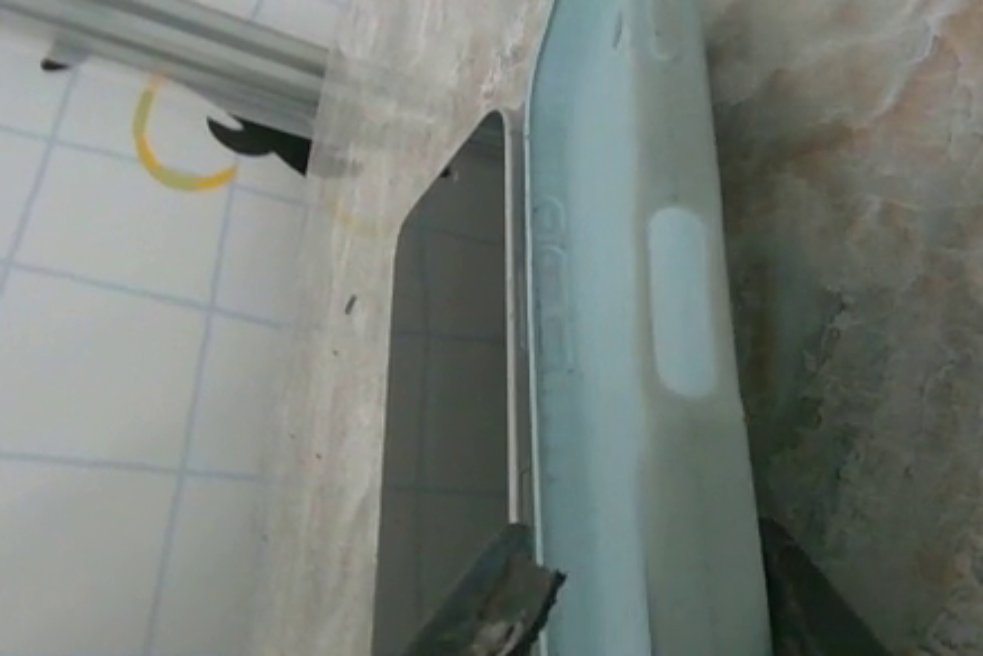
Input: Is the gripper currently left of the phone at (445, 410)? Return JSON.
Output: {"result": false}
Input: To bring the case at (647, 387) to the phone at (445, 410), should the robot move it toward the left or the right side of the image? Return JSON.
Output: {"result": "left"}
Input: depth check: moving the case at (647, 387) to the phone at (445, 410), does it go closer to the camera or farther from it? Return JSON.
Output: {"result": "farther"}
